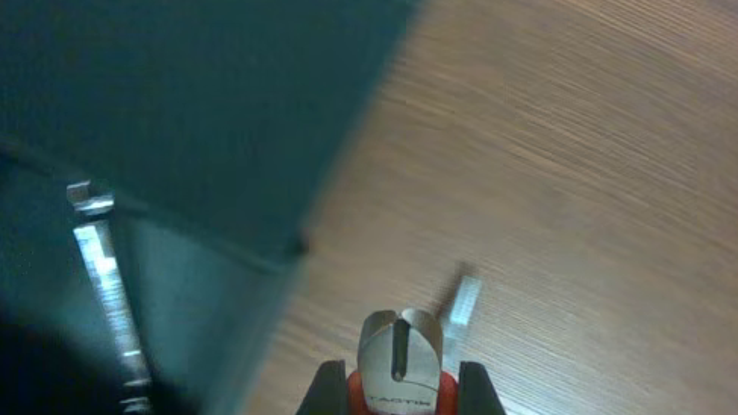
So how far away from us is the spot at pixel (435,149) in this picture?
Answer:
Estimated at 31.0 cm.
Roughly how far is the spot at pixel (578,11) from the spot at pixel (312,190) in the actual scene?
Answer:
They're about 19.9 cm apart.
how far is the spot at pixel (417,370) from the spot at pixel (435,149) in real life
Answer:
Around 23.9 cm, point to point.
